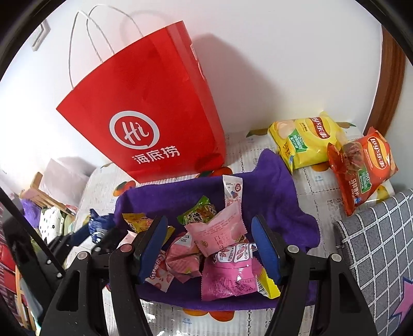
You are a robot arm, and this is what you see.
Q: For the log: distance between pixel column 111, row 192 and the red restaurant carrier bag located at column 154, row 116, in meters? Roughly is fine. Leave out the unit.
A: 0.31
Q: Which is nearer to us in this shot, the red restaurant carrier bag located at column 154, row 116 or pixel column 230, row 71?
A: red restaurant carrier bag located at column 154, row 116
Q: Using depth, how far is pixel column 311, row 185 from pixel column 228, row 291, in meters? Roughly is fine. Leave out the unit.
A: 0.23
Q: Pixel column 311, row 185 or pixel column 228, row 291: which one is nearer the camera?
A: pixel column 228, row 291
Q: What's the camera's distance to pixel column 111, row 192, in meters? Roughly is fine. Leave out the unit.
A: 0.39
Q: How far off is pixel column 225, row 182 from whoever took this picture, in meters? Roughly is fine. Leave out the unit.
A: 0.24
